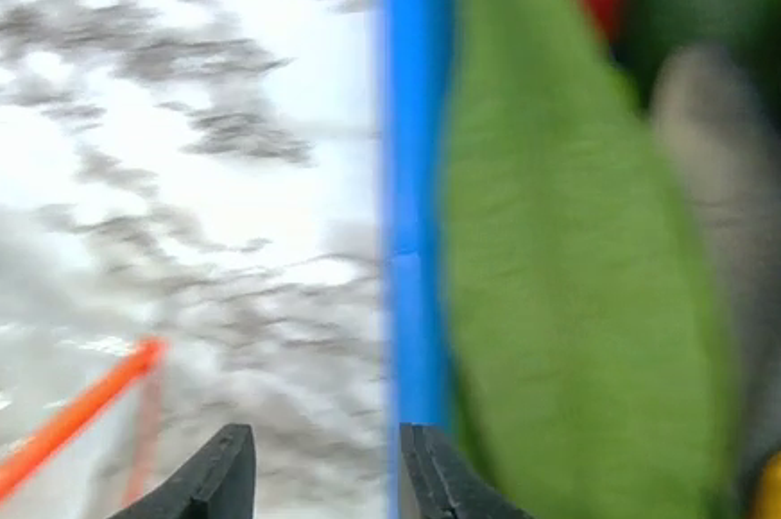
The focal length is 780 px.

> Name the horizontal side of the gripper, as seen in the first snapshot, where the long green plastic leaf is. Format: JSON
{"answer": "right"}
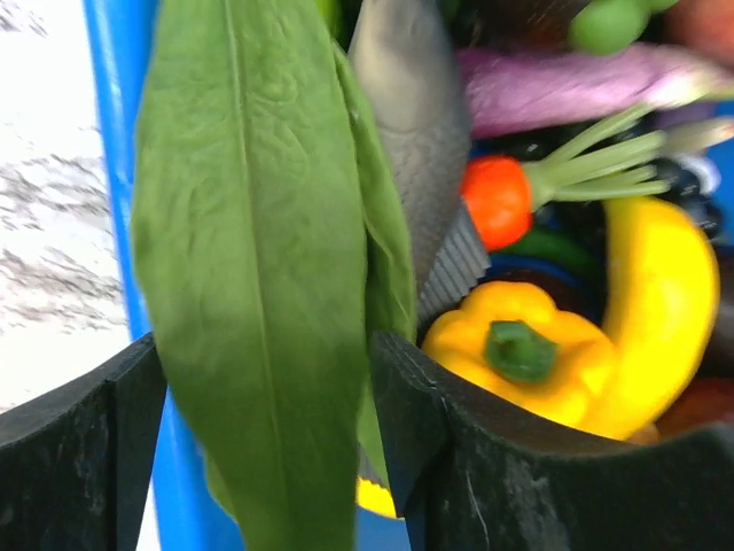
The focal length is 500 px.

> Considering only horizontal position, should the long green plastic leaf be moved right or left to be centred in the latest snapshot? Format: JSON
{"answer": "right"}
